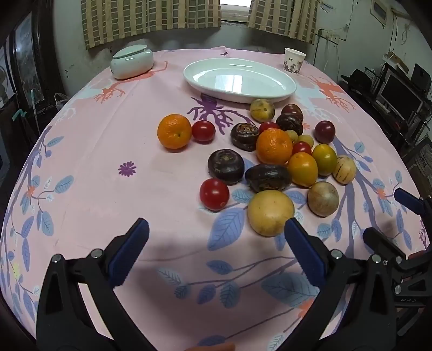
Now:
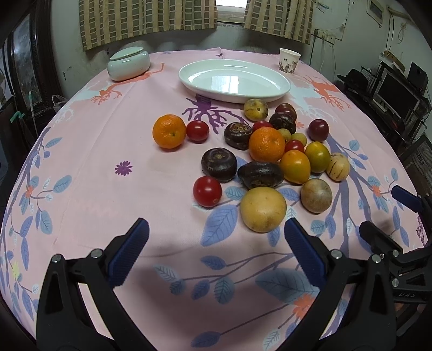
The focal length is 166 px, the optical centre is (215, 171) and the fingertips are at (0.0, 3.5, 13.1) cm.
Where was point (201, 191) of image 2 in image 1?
[208, 194]
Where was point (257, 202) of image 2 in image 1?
[266, 206]
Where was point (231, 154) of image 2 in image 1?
[238, 155]
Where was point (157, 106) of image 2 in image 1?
[161, 105]
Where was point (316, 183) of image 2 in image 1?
[323, 186]
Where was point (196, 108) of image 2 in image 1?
[201, 107]
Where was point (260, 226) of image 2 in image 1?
[268, 230]
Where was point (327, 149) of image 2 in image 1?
[333, 151]
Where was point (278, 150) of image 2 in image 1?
[285, 152]
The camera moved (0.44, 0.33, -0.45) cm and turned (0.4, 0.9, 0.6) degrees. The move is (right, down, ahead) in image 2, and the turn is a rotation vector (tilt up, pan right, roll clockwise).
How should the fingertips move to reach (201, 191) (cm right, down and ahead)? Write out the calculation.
Match in image 1: (208, 194)
Lens distortion: small
With the camera's turn undone = (208, 194) rotated by (-0.4, -0.9, -0.6) degrees = (206, 195)
Disparity in x = 206 - 201 = 5 px, too small to triangulate
Estimated depth ≈ 15.8 cm
Right of the camera = (x - centre x) · depth / focal length = (201 - 215) · 15.8 / 166 = -1.3 cm
Down from the camera = (y - centre y) · depth / focal length = (191 - 171) · 15.8 / 166 = 1.9 cm
From the fingertips = (right, down, depth) - fingertips = (-1.3, 1.9, 15.8) - (0.0, 3.5, 13.1) = (-1.3, -1.6, 2.7) cm
Between the fingers? no
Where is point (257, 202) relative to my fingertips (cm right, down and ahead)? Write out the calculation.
Match in image 1: (266, 206)
Lens distortion: small
With the camera's turn undone = (266, 206) rotated by (-0.4, -0.9, -0.6) degrees = (264, 207)
Disparity in x = 264 - 257 = 7 px, too small to triangulate
Estimated depth ≈ 14.4 cm
Right of the camera ≈ 3.8 cm
Down from the camera ≈ 2.8 cm
From the fingertips = (right, down, depth) - fingertips = (3.8, 2.8, 14.4) - (0.0, 3.5, 13.1) = (3.8, -0.7, 1.3) cm
Between the fingers? maybe
